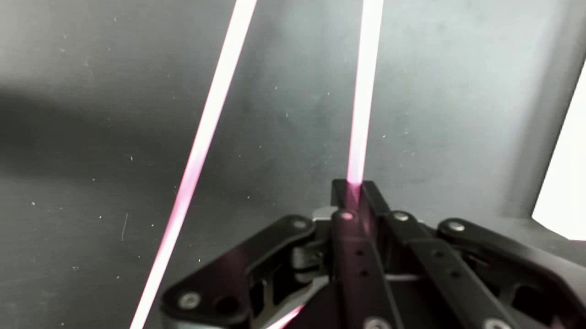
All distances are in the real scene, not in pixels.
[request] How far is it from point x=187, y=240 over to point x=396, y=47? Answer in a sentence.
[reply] The vector from point x=187, y=240 to point x=396, y=47 has a length of 8.9 in.
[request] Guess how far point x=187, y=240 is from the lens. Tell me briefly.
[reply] The depth of point x=187, y=240 is 11.1 in.
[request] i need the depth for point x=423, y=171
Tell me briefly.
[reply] Point x=423, y=171 sits 11.2 in from the camera.
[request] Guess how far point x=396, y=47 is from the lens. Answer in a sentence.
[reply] From the look of it, point x=396, y=47 is 9.9 in from the camera.
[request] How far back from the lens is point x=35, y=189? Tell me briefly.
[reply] The image puts point x=35, y=189 at a depth of 10.1 in.
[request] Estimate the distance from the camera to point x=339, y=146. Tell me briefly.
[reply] Point x=339, y=146 appears at a camera distance of 10.7 in.
